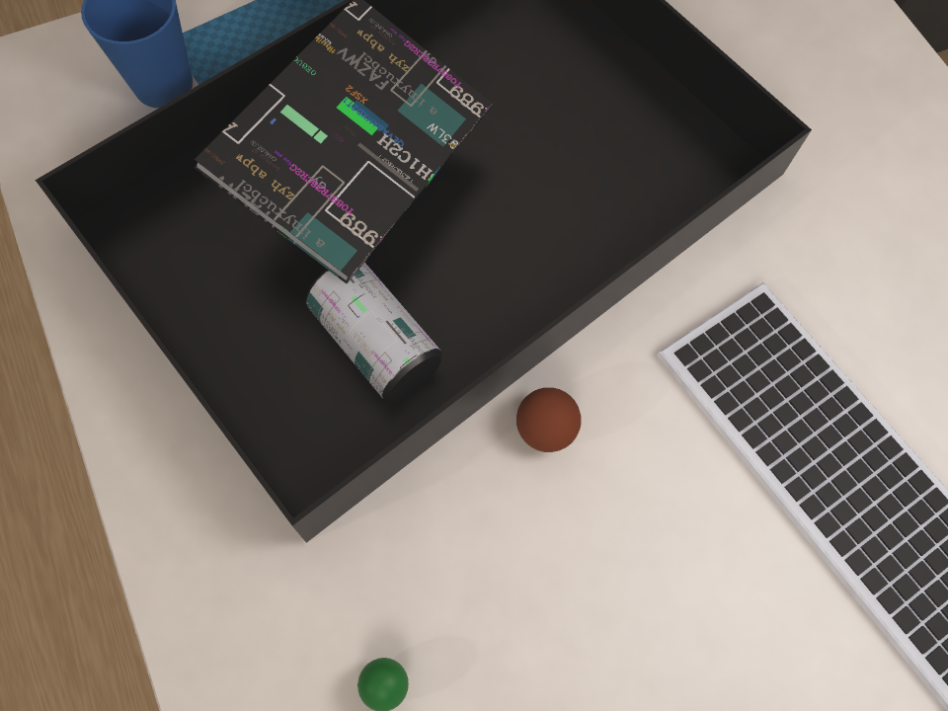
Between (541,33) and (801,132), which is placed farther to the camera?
(541,33)

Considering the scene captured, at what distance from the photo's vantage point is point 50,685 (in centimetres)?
133.4

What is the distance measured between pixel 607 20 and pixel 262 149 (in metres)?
0.440

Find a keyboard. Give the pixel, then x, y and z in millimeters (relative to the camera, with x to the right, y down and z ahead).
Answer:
(829, 468), at (312, 99, 760)

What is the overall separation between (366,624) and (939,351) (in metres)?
0.590

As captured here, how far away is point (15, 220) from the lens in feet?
2.771

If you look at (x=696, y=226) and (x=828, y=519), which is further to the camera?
(x=696, y=226)

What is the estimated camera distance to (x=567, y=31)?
0.952 m

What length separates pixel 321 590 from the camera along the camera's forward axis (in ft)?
2.374

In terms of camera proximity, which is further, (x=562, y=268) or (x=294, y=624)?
(x=562, y=268)

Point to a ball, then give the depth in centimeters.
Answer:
(382, 684), 66.0 centimeters

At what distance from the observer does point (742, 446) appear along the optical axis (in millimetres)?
768

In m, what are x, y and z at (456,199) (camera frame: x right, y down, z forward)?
(-0.017, -0.156, 0.867)

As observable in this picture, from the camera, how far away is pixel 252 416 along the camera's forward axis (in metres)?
0.775

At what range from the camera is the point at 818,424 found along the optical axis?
77.5cm

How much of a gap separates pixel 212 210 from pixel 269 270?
89mm

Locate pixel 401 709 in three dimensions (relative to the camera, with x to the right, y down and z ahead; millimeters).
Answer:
(-58, 283, 691)

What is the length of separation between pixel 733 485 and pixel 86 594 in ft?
3.565

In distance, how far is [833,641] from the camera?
0.722 m
